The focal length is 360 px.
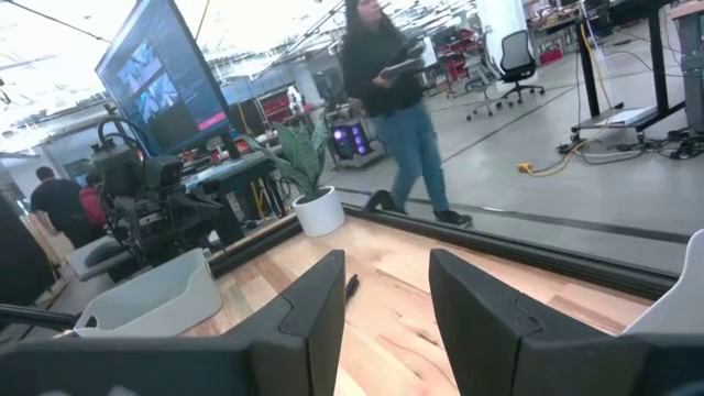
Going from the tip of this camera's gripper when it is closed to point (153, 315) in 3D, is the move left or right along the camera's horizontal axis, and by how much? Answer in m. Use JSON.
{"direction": "left", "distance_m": 0.305}

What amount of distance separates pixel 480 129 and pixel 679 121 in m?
1.996

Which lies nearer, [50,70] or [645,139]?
[645,139]

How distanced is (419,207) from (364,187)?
981 mm

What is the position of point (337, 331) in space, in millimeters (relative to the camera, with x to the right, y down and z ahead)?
(-4, 32, 87)

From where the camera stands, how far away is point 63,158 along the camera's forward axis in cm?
427.4

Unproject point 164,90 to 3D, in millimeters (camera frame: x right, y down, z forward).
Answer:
(-603, -349, 1130)

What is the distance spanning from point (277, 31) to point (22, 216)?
150.49 inches

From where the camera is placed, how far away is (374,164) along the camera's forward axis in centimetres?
467.4

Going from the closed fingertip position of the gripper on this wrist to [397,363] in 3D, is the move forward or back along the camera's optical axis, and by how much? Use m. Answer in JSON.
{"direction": "forward", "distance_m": 0.229}

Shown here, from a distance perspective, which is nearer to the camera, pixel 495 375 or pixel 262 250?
pixel 495 375

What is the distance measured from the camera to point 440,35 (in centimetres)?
508.1

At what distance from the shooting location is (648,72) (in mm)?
3642

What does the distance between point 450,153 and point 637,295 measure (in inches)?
153.44

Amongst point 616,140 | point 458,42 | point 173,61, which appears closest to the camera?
point 173,61

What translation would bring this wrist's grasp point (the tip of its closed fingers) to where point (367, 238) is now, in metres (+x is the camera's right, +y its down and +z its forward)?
(0.015, 0.049, 0.526)

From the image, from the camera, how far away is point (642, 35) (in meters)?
3.926

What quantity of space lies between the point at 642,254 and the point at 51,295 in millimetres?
5274

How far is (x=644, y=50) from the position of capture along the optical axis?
3.972 m

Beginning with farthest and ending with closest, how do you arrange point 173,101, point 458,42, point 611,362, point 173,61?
point 458,42 → point 173,101 → point 173,61 → point 611,362

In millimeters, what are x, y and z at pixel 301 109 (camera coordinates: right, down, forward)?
(-666, -1171, 4612)

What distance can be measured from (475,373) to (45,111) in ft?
18.270

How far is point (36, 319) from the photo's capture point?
1.986ft

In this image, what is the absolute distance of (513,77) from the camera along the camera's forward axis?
181.50 inches

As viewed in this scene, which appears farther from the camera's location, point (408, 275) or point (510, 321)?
point (408, 275)

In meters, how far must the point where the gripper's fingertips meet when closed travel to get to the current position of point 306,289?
0.038

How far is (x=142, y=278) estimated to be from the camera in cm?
64.4
